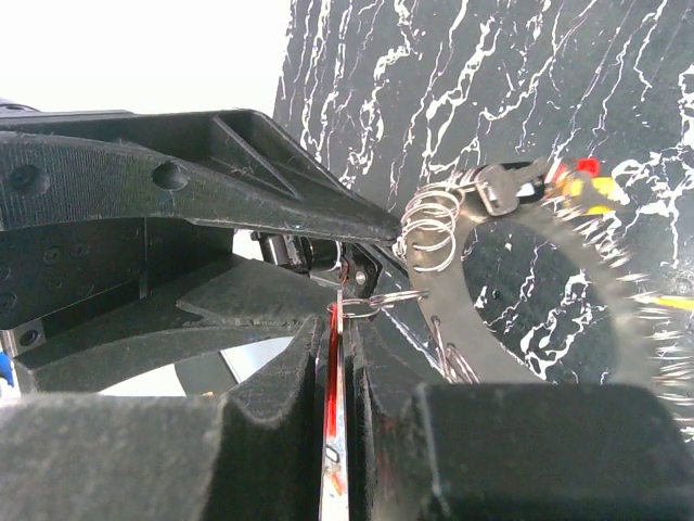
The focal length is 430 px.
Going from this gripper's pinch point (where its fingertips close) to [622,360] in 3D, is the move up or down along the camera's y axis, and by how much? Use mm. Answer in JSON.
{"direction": "down", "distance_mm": 66}

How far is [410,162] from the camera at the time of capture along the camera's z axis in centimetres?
52.1

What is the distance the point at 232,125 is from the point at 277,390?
0.389 feet

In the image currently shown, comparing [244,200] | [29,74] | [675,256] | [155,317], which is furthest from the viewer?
[29,74]

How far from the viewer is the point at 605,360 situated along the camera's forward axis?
0.373 meters

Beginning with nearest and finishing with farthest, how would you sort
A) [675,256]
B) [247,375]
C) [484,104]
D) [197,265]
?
[197,265], [675,256], [484,104], [247,375]

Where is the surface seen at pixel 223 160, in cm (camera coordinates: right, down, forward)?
(-4.6, -3.9, 15.8)

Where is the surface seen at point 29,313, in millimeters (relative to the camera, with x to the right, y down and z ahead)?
(-97, 15, 129)

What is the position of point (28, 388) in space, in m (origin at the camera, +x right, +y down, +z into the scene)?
(-0.096, 0.037, 0.127)

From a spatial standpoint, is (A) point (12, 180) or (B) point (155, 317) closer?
(A) point (12, 180)

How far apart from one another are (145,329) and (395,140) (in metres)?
0.447

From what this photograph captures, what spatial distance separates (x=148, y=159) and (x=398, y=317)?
1.597ft

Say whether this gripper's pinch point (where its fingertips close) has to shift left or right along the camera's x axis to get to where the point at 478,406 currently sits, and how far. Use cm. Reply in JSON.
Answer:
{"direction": "right", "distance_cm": 1.8}

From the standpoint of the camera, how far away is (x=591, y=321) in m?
0.378

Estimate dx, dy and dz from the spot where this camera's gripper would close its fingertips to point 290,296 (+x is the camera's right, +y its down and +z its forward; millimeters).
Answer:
(-16, -4, 26)

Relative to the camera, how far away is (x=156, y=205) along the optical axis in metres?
0.123

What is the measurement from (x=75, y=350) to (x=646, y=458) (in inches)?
5.89

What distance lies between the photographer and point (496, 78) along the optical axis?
417 millimetres

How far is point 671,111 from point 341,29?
16.76 inches

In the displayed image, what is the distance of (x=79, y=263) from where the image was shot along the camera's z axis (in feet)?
0.450

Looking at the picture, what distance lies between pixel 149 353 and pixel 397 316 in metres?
0.452

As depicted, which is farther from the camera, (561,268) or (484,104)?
(484,104)

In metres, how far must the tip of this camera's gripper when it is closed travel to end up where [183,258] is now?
0.069

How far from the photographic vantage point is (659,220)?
1.074 ft

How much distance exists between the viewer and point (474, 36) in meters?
0.429

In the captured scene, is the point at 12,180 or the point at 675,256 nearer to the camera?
the point at 12,180

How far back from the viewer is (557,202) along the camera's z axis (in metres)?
0.179
